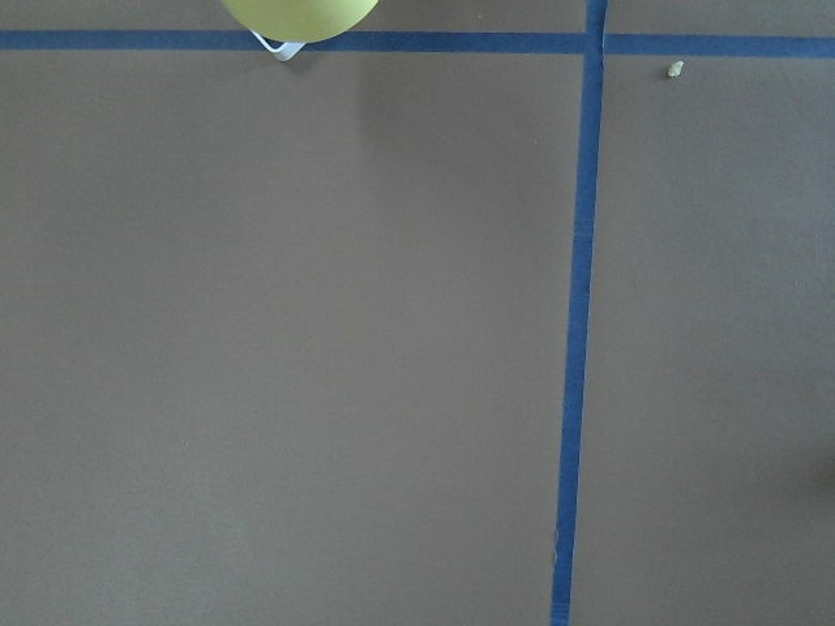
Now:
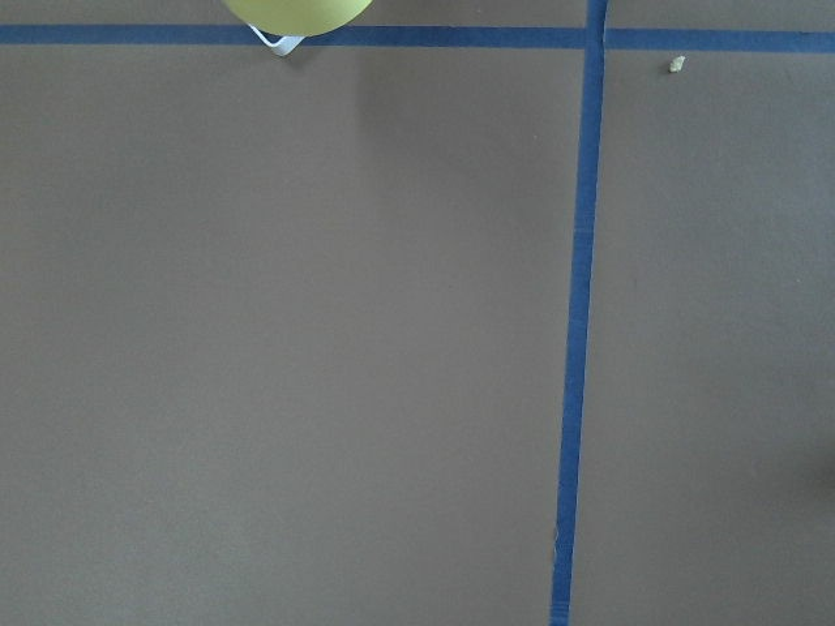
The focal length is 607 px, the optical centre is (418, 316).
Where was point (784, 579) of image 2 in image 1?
[784, 581]
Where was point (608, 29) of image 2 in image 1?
[607, 34]
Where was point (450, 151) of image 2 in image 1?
[451, 156]
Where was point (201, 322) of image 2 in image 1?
[203, 325]
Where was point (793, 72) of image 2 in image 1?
[791, 77]
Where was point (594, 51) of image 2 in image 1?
[593, 56]
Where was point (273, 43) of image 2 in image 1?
[275, 49]
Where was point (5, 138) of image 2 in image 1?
[9, 143]
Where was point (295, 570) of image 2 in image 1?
[296, 572]
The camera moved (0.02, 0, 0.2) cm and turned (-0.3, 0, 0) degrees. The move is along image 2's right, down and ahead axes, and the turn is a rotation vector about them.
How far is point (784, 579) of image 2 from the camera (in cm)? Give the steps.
Match in image 1: (784, 581)
Lens distortion: small
Corrected for the turn = (784, 581) rotated by (0.3, 0, 0) degrees = (783, 577)
Disparity in y = 577 - 579 = -2 px, too small to triangulate
Depth by eye: about 31.4 cm
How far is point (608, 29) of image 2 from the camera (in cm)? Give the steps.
Match in image 1: (607, 34)
Lens distortion: small
Corrected for the turn = (607, 34) rotated by (0.3, 0, 0) degrees = (607, 30)
Disparity in x = 607 - 608 = -1 px, too small to triangulate
Depth by eye: about 29.3 cm
